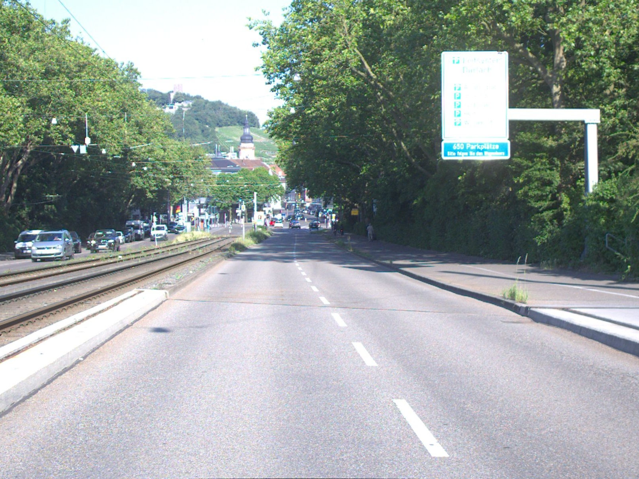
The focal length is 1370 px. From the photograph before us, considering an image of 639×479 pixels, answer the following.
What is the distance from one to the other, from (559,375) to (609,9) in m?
25.3

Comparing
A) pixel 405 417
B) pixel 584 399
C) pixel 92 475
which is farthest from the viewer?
pixel 584 399

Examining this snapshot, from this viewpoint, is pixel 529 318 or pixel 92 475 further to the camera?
pixel 529 318

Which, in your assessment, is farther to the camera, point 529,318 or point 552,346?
point 529,318

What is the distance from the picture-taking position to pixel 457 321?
2251 centimetres

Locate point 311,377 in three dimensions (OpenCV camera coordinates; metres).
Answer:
(-0.08, 1.43, 14.23)

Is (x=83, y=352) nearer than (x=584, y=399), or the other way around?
(x=584, y=399)

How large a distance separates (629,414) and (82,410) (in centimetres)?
458

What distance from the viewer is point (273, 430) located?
10.5m

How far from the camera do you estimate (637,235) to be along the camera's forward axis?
1465 inches

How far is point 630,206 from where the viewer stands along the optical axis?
3364cm

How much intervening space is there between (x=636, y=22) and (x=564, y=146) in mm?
5467

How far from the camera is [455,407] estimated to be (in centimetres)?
1184

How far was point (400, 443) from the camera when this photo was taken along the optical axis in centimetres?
983

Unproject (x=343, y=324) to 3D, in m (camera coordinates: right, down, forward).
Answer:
(0.37, 1.34, 21.66)

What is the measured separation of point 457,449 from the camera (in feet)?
31.6

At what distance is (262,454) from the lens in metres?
9.34

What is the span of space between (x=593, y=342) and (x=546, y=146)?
78.1 feet

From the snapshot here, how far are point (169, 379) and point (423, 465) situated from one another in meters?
5.45

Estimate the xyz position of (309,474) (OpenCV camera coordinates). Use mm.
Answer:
(-62, 1454, 8529)

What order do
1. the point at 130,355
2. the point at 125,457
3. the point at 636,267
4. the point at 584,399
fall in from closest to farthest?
1. the point at 125,457
2. the point at 584,399
3. the point at 130,355
4. the point at 636,267

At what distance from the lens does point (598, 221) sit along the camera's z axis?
3873 centimetres

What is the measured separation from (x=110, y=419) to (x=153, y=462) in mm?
2159
